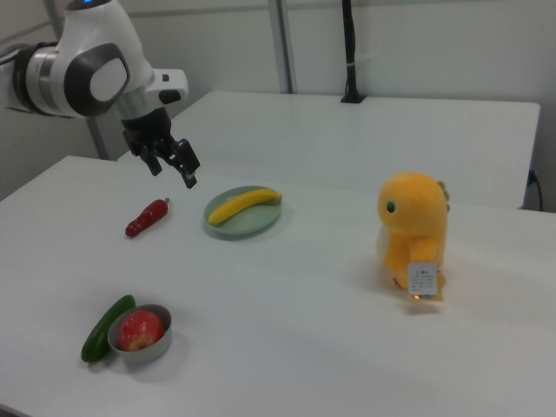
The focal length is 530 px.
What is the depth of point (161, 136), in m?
0.88
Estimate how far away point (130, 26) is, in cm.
77.2
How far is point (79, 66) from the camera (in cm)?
69.7
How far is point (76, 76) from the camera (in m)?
0.69
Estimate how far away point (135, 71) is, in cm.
79.6
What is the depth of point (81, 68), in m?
0.70
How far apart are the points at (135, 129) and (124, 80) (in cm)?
11.8
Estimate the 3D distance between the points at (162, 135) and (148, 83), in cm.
9.5
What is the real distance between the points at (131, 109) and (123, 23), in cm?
12.8
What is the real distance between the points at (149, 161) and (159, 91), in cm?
19.2
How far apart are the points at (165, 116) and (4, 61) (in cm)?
24.7
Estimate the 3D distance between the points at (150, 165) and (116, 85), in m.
0.26
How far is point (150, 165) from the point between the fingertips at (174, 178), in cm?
5.0
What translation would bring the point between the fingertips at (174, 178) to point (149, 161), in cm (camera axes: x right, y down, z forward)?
-4.5, -3.2, -0.3
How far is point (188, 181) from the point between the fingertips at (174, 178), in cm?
5.5
